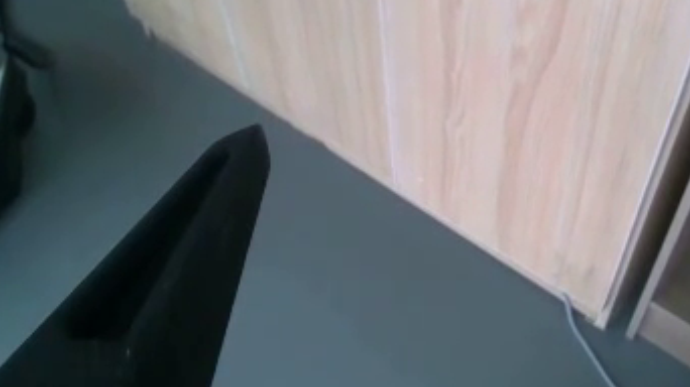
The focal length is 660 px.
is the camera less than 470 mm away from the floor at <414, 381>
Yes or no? no
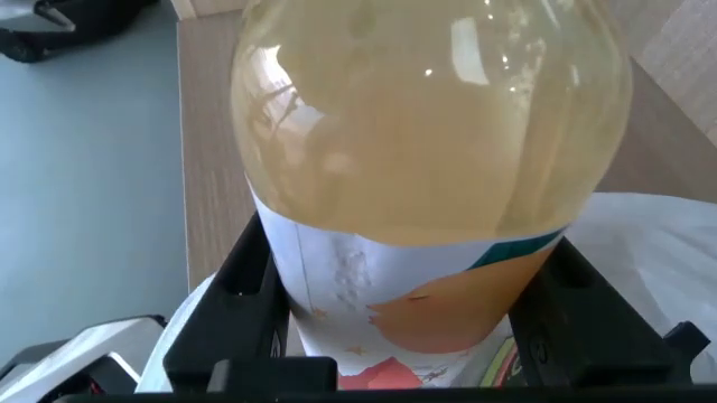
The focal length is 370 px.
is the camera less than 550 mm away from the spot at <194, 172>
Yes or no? yes
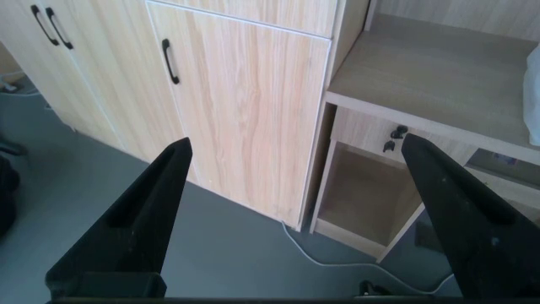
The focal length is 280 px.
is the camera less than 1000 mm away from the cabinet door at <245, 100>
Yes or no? yes
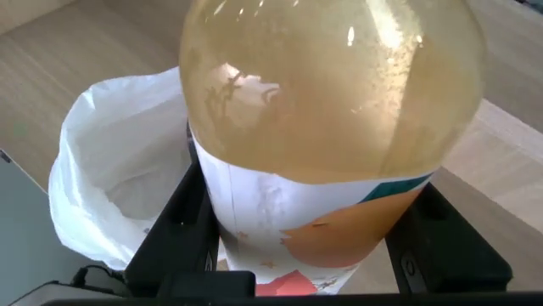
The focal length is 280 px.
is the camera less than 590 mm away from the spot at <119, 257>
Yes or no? yes
